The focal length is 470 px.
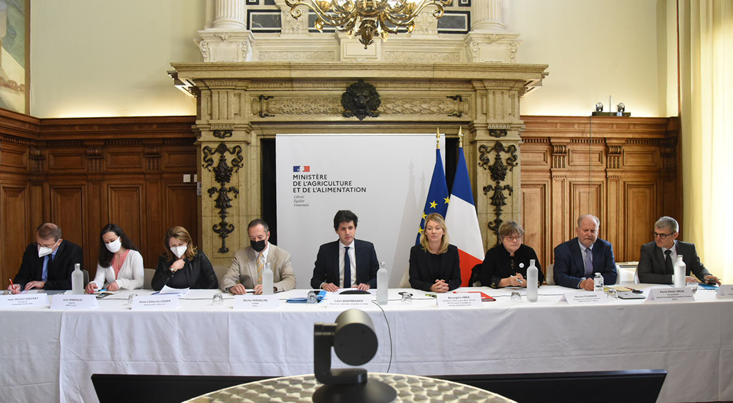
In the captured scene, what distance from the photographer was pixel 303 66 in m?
5.16

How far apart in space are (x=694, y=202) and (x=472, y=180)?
286 cm

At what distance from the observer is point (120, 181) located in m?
6.02

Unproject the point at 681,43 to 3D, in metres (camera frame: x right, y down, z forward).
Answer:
(3.97, -2.00, 5.95)

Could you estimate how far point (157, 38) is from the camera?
607cm

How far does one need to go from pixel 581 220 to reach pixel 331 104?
292 centimetres

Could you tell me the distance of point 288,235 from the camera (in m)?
5.14

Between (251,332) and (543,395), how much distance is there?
1.80m

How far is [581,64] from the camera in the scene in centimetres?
629

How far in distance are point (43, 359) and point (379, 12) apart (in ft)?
9.78

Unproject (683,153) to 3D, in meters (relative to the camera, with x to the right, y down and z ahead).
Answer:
(4.03, -0.61, 5.99)

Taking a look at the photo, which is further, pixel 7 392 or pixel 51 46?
pixel 51 46

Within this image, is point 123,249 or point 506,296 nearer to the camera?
point 506,296

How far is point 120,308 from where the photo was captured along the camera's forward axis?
9.58 feet

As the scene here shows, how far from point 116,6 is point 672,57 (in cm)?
734

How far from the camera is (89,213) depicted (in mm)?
6016

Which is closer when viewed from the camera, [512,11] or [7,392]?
[7,392]

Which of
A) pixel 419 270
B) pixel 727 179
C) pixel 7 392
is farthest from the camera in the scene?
pixel 727 179

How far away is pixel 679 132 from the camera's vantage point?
20.2 feet

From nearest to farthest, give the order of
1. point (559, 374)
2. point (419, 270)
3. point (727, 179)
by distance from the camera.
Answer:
point (559, 374) < point (419, 270) < point (727, 179)

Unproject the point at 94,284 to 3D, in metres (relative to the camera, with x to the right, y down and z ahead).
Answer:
(-2.02, 0.62, 3.49)

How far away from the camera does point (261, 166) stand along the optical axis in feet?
18.1

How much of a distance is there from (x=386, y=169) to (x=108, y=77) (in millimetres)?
3866
